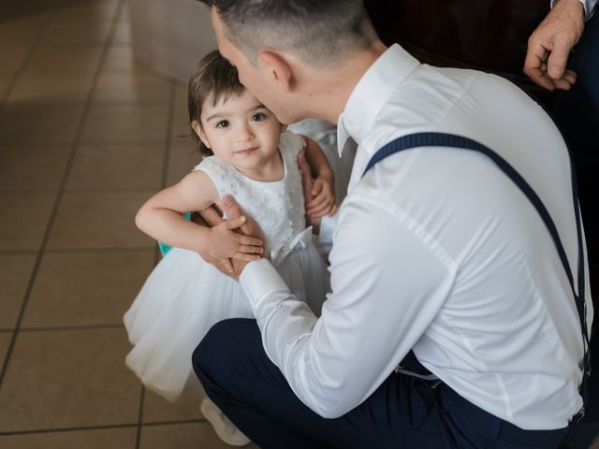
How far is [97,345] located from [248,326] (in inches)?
32.5

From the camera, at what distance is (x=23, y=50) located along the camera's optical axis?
13.0ft

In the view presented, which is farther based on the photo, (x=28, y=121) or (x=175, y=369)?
(x=28, y=121)

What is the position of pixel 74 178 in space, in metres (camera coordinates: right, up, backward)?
(-0.93, 0.19, -2.87)

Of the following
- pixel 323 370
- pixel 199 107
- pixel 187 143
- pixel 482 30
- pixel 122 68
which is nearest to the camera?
pixel 323 370

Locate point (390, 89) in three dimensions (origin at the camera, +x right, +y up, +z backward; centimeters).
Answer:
(14, 21, -108)

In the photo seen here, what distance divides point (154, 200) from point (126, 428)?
2.19 ft

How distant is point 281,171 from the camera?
1645 mm

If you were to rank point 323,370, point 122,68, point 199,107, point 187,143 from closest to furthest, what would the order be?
point 323,370, point 199,107, point 187,143, point 122,68

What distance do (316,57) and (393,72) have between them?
123mm

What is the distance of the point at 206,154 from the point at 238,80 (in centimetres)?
30

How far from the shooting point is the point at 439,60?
7.84ft

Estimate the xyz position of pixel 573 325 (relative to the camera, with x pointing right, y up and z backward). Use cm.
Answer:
(44, -16, -110)

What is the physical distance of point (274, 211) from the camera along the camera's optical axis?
1.60 metres

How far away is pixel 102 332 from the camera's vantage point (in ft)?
6.94

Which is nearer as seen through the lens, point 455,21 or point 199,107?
point 199,107

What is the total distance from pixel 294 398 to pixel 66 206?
5.54 ft

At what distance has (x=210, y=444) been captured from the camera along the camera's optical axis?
5.90 ft

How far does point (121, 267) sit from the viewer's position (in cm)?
239

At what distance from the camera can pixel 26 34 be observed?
13.7 ft

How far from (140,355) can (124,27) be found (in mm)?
3162

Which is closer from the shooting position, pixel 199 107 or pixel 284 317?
pixel 284 317

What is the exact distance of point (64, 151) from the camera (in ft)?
9.98
